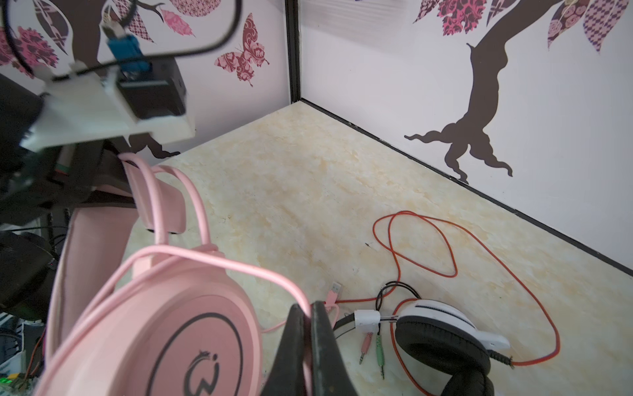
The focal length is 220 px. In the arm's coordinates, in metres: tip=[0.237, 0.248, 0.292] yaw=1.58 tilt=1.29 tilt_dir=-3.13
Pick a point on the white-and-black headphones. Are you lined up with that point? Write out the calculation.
White-and-black headphones: at (442, 329)
Going straight down, the gripper lands: below the picture
Gap right in the picture ≈ 0.156 m
Gap up in the picture ≈ 0.047 m
Picture right, in the arm's axes = (cos(yaw), sin(yaw)) = (cos(1.58), sin(1.58)) = (-0.009, 1.000)
Picture up, in the arm's axes = (-sin(yaw), cos(yaw)) = (-1.000, -0.009)
Move = gap right · picture right + gap up · picture up = 0.156 · (-0.009, 1.000) + 0.047 · (-1.000, -0.009) = (-0.048, 0.156) m
Goal = tip + move = (0.237, 0.248) + (-0.048, 0.156) = (0.189, 0.404) m
Length of the move = √((-0.048)² + 0.156²) = 0.163 m
Lined up (within 0.02 m)? 0.163 ≥ 0.02, so no
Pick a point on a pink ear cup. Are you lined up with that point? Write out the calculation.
Pink ear cup: at (178, 329)
Going straight down, the gripper lands: below the picture
Gap right in the picture ≈ -0.064 m
Gap up in the picture ≈ 0.004 m
Picture right, in the arm's axes = (cos(yaw), sin(yaw)) = (cos(1.58), sin(1.58)) = (-0.009, 1.000)
Picture up, in the arm's axes = (-sin(yaw), cos(yaw)) = (-1.000, -0.009)
Move = gap right · picture right + gap up · picture up = -0.064 · (-0.009, 1.000) + 0.004 · (-1.000, -0.009) = (-0.003, -0.064) m
Goal = tip + move = (0.237, 0.248) + (-0.003, -0.064) = (0.234, 0.184) m
Length of the move = √((-0.003)² + (-0.064)²) = 0.064 m
Lined up (within 0.02 m)? 0.064 ≥ 0.02, so no
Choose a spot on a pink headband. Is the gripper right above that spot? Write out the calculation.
Pink headband: at (161, 195)
Going straight down, the gripper lands: below the picture
Gap right in the picture ≈ -0.094 m
Gap up in the picture ≈ 0.071 m
Picture right, in the arm's axes = (cos(yaw), sin(yaw)) = (cos(1.58), sin(1.58)) = (-0.009, 1.000)
Picture up, in the arm's axes = (-sin(yaw), cos(yaw)) = (-1.000, -0.009)
Move = gap right · picture right + gap up · picture up = -0.094 · (-0.009, 1.000) + 0.071 · (-1.000, -0.009) = (-0.070, -0.095) m
Goal = tip + move = (0.237, 0.248) + (-0.070, -0.095) = (0.167, 0.153) m
Length of the move = √((-0.070)² + (-0.095)²) = 0.118 m
Lined up (within 0.02 m)? 0.118 ≥ 0.02, so no
